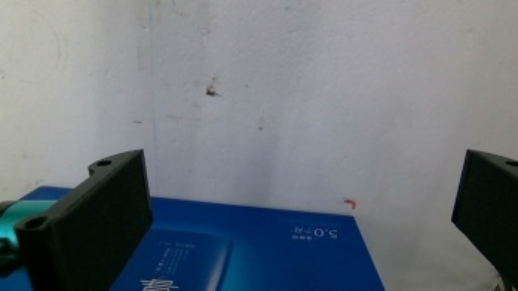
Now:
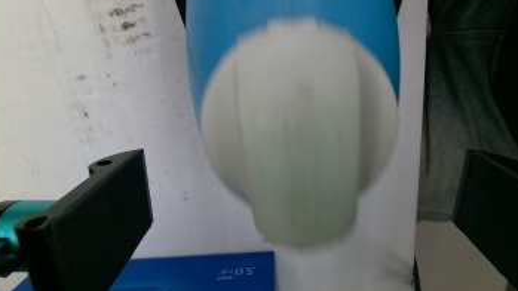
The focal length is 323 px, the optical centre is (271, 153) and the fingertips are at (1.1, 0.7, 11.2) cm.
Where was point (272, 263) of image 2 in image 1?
[356, 230]
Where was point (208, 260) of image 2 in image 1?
[278, 214]
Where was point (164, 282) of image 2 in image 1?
[223, 231]
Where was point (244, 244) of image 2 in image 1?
[319, 201]
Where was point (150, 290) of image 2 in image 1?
[205, 237]
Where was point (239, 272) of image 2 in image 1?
[319, 233]
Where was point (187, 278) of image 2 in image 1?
[254, 230]
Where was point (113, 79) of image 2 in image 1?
out of view
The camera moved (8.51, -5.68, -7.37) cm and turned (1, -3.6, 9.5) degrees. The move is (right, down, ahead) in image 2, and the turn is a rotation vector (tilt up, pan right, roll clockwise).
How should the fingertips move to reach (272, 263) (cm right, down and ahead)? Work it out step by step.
Same point in image 1: (356, 230)
Lens distortion: small
With the camera's turn undone = (356, 230) rotated by (-1, 3.6, -9.5) degrees = (391, 220)
Shift in x = 391 - 272 = 119 px
Pixels from centre = 391 - 271 = 120 px
Depth = (focal length × move right - pixels from centre × move ahead) / shift = (323 × 8.51 - 120 × (-7.37)) / 119 = (2748.73 - (-884.4)) / 119 = 3633.13 / 119 = 30.5 cm
Right of the camera = (x - centre x) × depth / focal length = (272 - 271) × 30.5 / 323 = 0.1 cm
Down from the camera = (y - centre y) × depth / focal length = (263 - 153) × 30.5 / 323 = 10.4 cm
From the fingertips = (right, down, depth) - fingertips = (0.1, 10.4, 30.5) - (1.1, 0.7, 11.2) = (-1.0, 9.7, 19.3) cm
Would the fingertips close on that exact spot? no
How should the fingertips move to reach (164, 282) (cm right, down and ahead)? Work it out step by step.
Same point in image 1: (223, 231)
Lens distortion: small
With the camera's turn undone = (223, 231) rotated by (-1, 3.6, -9.5) degrees = (257, 242)
Shift in x = 257 - 164 = 93 px
Pixels from centre = 257 - 271 = -14 px
Depth = (focal length × move right - pixels from centre × move ahead) / shift = (323 × 8.51 - (-14) × (-7.37)) / 93 = (2748.73 - 103.18) / 93 = 2645.55 / 93 = 28.4 cm
Right of the camera ≈ -9.6 cm
Down from the camera ≈ 11.5 cm
From the fingertips = (right, down, depth) - fingertips = (-9.6, 11.5, 28.4) - (1.1, 0.7, 11.2) = (-10.7, 10.8, 17.2) cm
Would the fingertips close on that exact spot? no
